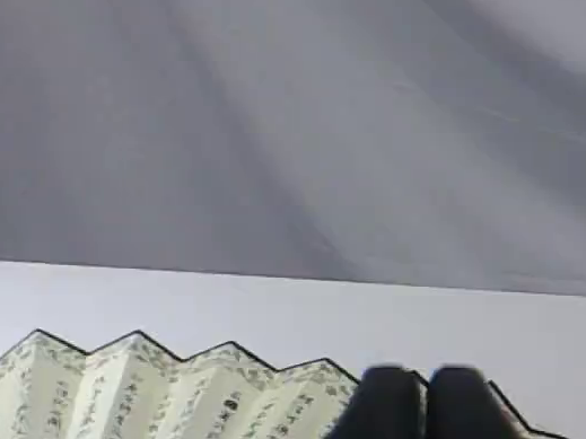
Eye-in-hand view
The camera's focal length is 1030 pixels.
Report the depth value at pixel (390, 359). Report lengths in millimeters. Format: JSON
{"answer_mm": 609}
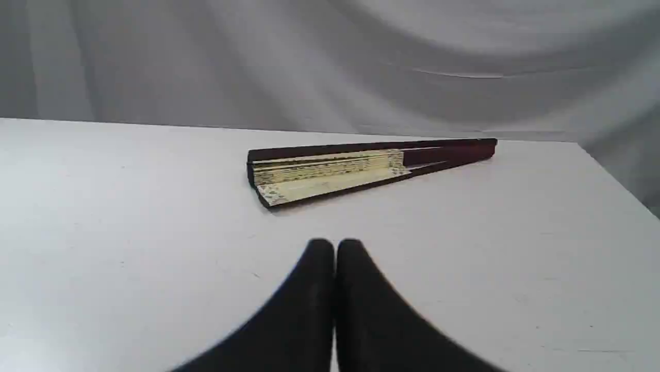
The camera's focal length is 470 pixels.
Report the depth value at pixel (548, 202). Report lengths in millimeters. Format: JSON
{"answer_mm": 547}
